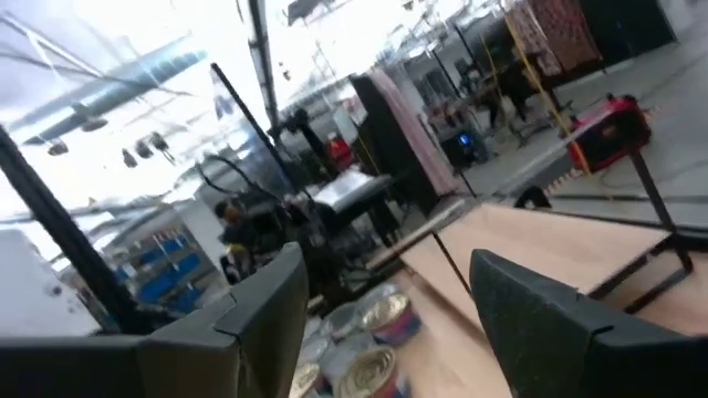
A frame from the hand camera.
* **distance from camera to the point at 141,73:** 12 ft
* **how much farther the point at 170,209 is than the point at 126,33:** 5 ft
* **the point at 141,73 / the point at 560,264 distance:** 14 ft
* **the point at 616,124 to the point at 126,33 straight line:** 14 ft
